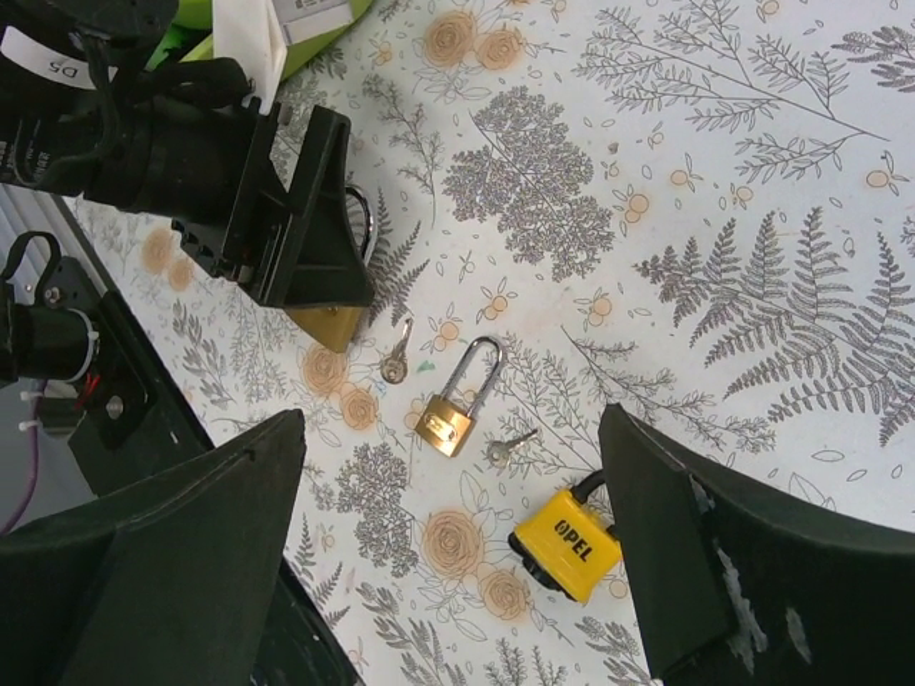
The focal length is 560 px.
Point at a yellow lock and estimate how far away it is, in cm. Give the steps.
Pixel: (566, 549)
Edge pixels: (548, 502), (607, 572)
Size in pixels = sqrt((607 - 548)**2 + (572 - 502)**2) = 92 px
Actual size ~ 4.3 cm
Distance from the camera = focal length * actual size / size in pixels = 560 * 4.3 / 92 = 26.2 cm
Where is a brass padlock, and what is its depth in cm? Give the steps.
Pixel: (446, 425)
Edge pixels: (433, 445), (495, 339)
Size in pixels = sqrt((495 - 433)**2 + (445 - 339)**2) = 123 px
Actual size ~ 7.3 cm
Distance from the camera = focal length * actual size / size in pixels = 560 * 7.3 / 123 = 33.2 cm
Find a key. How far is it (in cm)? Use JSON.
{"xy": [501, 449], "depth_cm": 32.6}
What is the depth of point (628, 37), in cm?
32.0
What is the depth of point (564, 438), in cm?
31.2
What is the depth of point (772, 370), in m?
0.271
